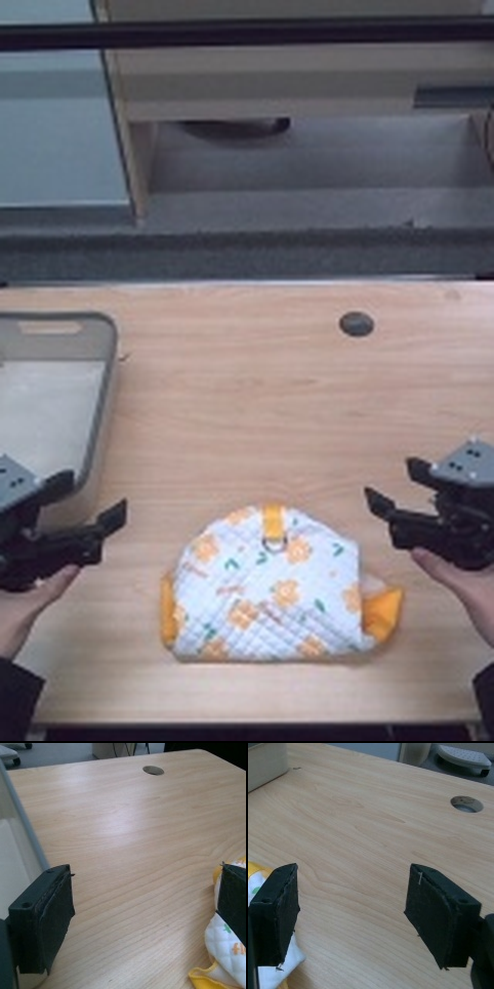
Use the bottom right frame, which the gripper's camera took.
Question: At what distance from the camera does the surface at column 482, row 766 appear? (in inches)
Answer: 64.2 in, roughly.

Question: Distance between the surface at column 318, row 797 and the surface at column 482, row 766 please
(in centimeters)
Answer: approx 160.0 cm

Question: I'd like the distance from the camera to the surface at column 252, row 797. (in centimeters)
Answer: I'd estimate 36.2 cm.

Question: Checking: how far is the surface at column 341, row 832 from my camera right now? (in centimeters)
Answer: It's about 31.8 cm away.

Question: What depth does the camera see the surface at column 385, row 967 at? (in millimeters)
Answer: It's 200 mm away.

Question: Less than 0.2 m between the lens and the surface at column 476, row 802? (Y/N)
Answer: N

